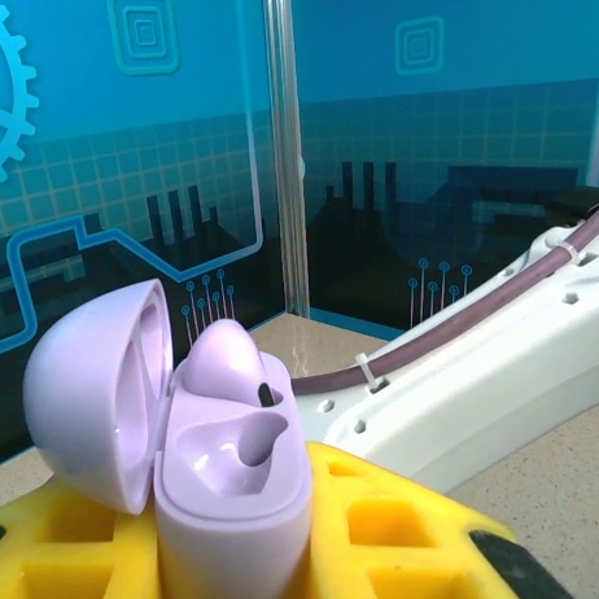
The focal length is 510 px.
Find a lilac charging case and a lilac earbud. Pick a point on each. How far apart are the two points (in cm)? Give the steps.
Lilac charging case: at (157, 420), depth ~ 7.2 cm
Lilac earbud: at (223, 364), depth ~ 7.9 cm
Difference in the image plane ~ 1.2 cm
Depth difference = 7.9 - 7.2 = 0.7 cm
Straight-line distance = sqrt(difference in the image plane**2 + depth difference**2) = sqrt(1.2**2 + 0.7**2) = 1.4 cm
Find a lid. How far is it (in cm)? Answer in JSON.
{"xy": [96, 379], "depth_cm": 5.6}
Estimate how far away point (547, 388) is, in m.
0.190
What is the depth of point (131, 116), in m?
0.757
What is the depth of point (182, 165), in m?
0.836
